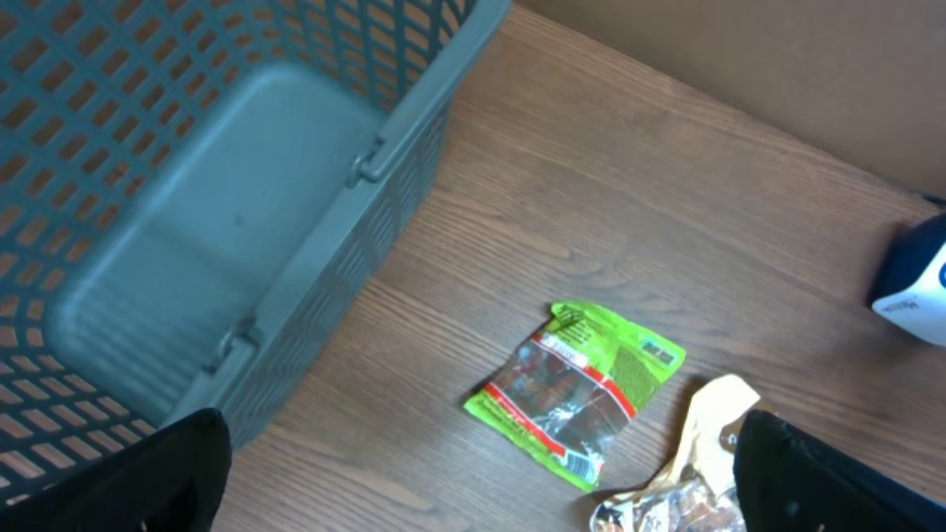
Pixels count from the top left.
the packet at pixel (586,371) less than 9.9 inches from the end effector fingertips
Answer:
no
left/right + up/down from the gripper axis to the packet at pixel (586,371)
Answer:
4.0 inches to the right, 8.2 inches down
